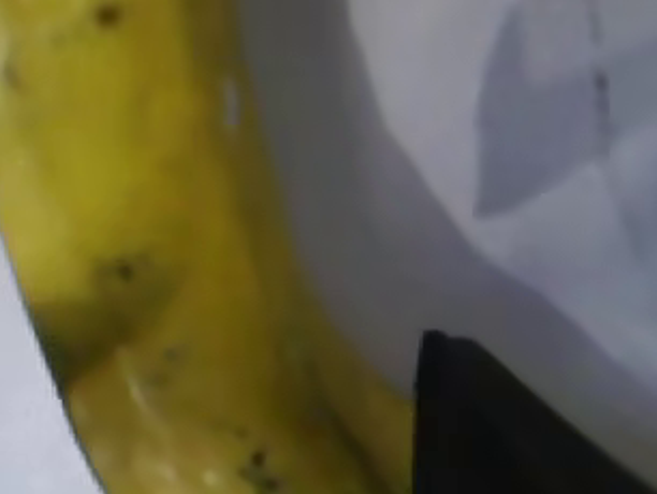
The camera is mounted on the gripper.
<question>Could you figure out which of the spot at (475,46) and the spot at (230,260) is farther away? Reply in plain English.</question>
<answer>The farther one is the spot at (475,46).</answer>
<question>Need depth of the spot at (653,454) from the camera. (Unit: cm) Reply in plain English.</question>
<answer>18.1 cm from the camera.</answer>
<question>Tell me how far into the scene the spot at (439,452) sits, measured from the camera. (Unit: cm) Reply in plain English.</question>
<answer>Depth: 11.2 cm.</answer>
